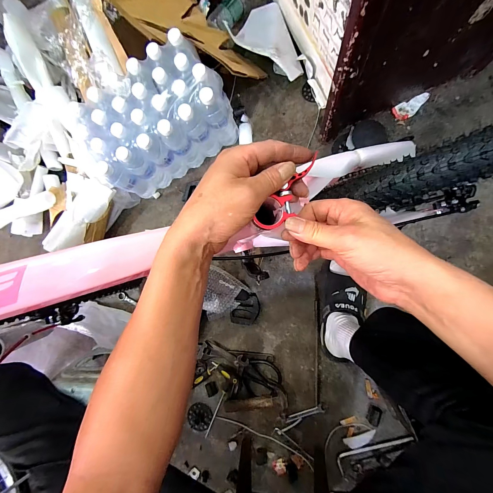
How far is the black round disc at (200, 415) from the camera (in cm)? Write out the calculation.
Edges: (199, 402), (199, 432)
True size ≈ 8.8 cm
Apparent size = 432 - 402 = 30 px
Focal length ≈ 250 px
Distance = focal length * true size / apparent size = 250 * 8.8 / 30 = 73.3 cm
